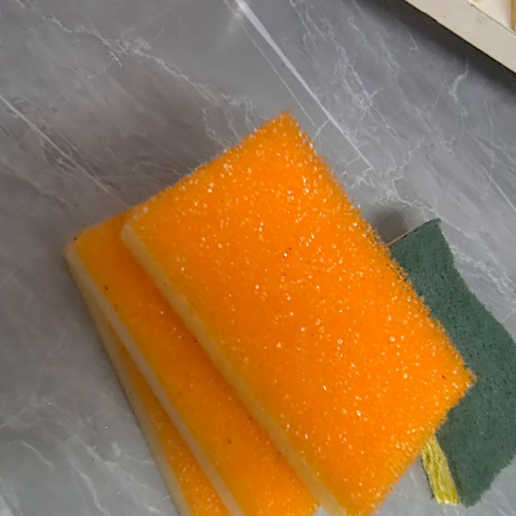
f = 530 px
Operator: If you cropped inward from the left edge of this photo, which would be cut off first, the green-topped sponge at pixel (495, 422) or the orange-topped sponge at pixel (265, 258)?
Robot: the orange-topped sponge
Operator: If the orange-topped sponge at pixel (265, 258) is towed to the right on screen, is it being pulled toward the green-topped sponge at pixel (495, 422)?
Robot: yes
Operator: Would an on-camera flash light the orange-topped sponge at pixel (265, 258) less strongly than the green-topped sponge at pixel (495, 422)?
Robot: no
